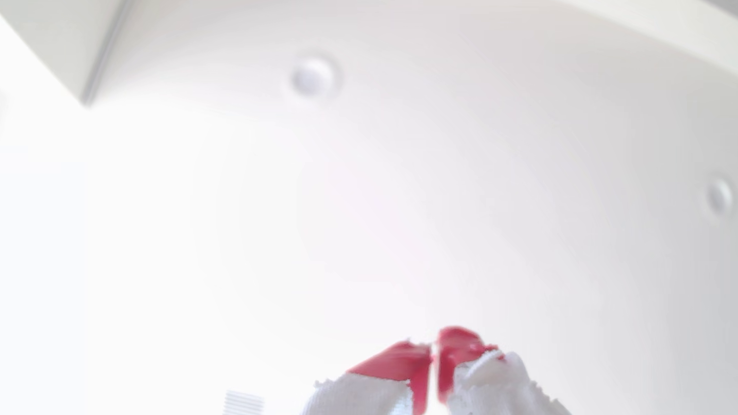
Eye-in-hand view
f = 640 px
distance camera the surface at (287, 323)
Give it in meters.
roughly 0.617 m
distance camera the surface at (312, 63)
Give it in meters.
roughly 0.640 m
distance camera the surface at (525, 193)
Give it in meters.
roughly 0.637 m
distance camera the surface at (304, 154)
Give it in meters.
roughly 0.631 m
